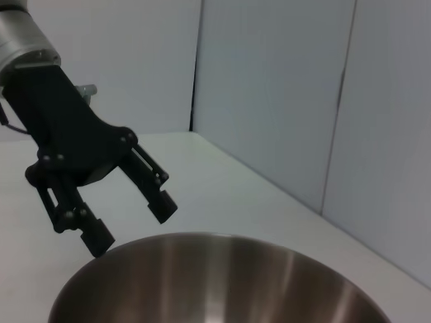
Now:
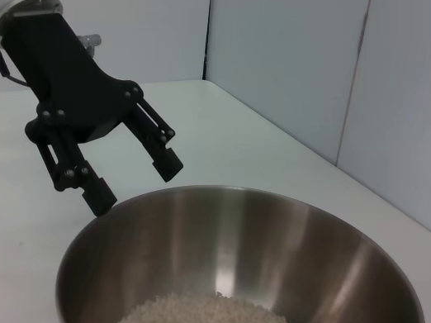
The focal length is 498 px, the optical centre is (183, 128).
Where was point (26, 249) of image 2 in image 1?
[15, 298]
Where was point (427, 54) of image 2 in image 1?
[401, 109]
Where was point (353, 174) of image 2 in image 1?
[337, 224]
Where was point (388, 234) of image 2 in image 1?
[372, 282]
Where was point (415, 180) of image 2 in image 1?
[396, 229]
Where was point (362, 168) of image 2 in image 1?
[345, 217]
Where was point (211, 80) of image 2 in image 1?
[198, 132]
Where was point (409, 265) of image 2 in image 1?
[392, 313]
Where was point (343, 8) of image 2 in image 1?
[322, 65]
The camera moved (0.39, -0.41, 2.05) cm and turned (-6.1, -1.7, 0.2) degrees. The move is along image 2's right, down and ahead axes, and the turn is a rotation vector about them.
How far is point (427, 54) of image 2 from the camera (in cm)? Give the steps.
Match in image 1: (401, 109)
Lens distortion: small
With the camera's turn undone = (401, 109) rotated by (6.1, 1.7, -0.2) degrees = (421, 54)
Shift in x = 421 − 427 = -6 px, too small to triangulate
Estimated depth ≈ 50.9 cm
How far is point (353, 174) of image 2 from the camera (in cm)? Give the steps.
Match in image 1: (337, 224)
Lens distortion: small
With the camera's turn undone = (337, 224) rotated by (6.1, 1.7, -0.2) degrees = (351, 170)
Shift in y = 170 − 174 = -4 px, too small to triangulate
Estimated depth ≈ 63.8 cm
